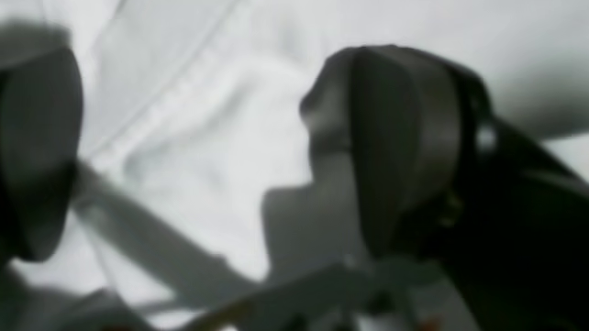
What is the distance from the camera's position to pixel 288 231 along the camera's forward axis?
13.0cm

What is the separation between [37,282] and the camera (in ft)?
0.38

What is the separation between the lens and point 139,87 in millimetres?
115

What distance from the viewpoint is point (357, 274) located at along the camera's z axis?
0.444ft

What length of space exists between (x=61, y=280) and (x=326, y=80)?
82mm

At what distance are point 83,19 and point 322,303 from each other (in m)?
0.09

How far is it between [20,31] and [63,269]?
5.8cm

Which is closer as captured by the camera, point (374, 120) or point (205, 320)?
point (374, 120)

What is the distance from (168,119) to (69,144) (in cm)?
2.7

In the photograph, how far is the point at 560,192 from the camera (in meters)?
0.07

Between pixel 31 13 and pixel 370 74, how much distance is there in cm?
7.9

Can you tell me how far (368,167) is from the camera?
96 millimetres

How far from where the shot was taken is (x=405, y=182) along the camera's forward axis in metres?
0.08

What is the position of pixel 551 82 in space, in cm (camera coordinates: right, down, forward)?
(6.9, -2.3, 14.3)

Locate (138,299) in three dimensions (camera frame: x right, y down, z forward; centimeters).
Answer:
(-3.9, 3.3, 12.2)

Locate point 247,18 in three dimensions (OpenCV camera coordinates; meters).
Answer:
(-0.012, -0.037, 0.123)

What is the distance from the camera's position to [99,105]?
11.2 centimetres

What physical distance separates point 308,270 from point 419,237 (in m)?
0.05

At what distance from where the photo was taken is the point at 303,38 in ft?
0.42

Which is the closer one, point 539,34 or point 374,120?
point 374,120
